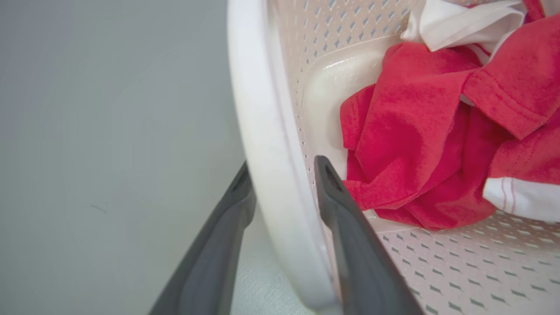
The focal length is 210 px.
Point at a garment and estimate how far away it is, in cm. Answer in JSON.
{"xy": [428, 142], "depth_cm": 13.4}
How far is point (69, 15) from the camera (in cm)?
21.9
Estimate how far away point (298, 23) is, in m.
0.141
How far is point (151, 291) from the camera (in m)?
0.202
